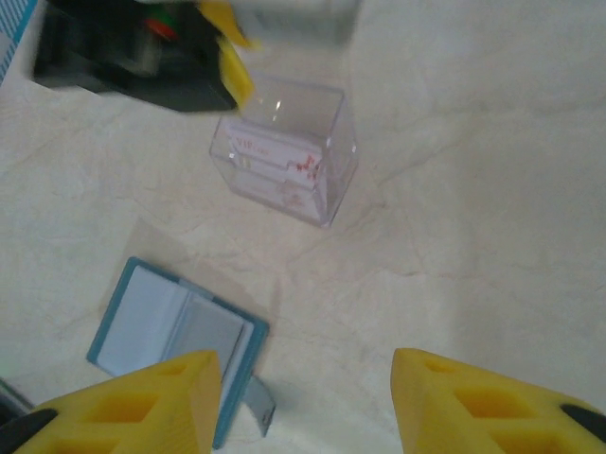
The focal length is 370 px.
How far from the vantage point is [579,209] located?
226 millimetres

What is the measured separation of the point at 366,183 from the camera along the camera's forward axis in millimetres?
287

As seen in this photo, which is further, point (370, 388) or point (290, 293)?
point (290, 293)

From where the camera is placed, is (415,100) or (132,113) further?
(132,113)

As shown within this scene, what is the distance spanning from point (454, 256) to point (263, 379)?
16.7cm

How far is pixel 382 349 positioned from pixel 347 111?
0.580 feet

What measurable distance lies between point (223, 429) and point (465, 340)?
0.619ft

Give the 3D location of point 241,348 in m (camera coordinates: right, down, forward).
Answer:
(-0.044, 0.094, 0.289)

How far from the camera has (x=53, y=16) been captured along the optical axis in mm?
143

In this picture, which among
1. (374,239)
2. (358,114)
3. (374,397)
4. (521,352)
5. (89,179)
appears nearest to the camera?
(521,352)

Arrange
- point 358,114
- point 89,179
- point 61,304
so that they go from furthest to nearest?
point 89,179 → point 61,304 → point 358,114

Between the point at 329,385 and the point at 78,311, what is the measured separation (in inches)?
11.05

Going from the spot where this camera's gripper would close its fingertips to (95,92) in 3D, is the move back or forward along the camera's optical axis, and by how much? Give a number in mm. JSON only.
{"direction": "forward", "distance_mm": 59}

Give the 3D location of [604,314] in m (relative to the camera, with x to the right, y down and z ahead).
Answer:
(0.174, 0.049, 0.210)

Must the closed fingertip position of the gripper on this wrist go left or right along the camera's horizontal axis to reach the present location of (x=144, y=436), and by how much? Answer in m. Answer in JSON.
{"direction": "left", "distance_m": 0.025}

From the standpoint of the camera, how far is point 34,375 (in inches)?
15.32

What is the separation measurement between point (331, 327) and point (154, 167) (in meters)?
0.249

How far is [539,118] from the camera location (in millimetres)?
247

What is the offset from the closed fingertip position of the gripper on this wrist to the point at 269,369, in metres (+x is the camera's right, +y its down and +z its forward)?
(-0.024, 0.073, 0.192)

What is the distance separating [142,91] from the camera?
17.2cm

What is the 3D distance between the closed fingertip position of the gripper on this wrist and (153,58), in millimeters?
121

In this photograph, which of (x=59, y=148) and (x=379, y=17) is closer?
(x=379, y=17)

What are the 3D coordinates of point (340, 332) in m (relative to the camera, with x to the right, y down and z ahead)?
(0.030, 0.075, 0.269)

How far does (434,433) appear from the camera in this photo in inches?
2.55

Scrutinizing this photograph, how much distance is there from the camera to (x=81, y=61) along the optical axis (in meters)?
0.137

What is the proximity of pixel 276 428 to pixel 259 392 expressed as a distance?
2.8 centimetres

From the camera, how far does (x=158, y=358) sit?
31.0 cm
